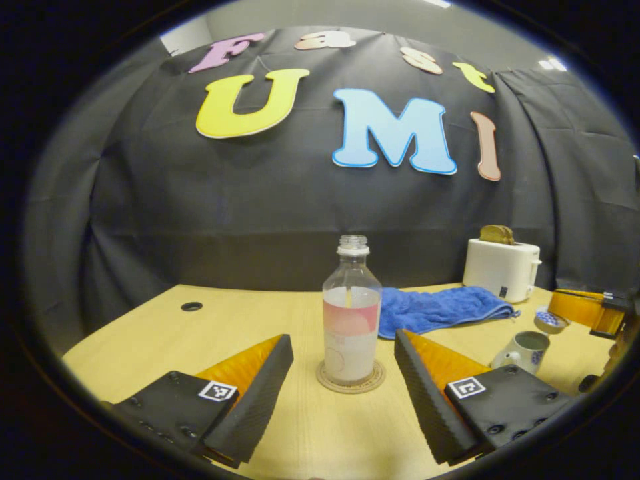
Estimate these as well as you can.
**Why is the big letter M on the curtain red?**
It isn't red; it's blue.

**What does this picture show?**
A two-jawed gripper faces a clear bottle with a pink and white label on a light wooden table, with a blue cloth, a toaster and a mug nearby and colorful letters on a black curtain behind.

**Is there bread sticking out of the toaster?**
Yes, bread is poking out of the top of the toaster.

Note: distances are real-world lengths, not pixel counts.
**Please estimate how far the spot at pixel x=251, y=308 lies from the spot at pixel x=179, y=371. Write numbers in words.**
twenty-four centimetres

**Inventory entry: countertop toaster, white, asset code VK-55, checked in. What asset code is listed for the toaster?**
VK-55

